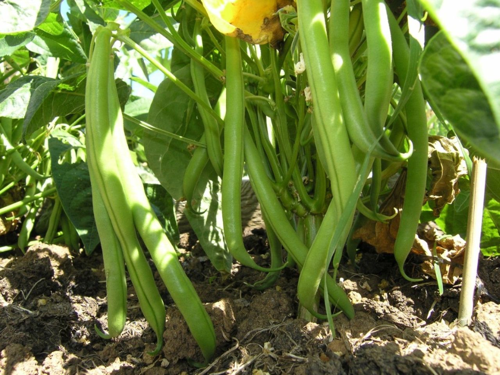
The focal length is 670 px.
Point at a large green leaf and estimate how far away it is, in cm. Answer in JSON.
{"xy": [177, 163], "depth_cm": 37.9}
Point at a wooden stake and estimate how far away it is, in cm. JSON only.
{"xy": [472, 242], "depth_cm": 28.1}
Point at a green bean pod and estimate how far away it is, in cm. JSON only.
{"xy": [115, 182], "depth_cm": 28.3}
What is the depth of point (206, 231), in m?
0.381
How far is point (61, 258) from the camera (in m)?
0.399
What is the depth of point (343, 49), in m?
0.259
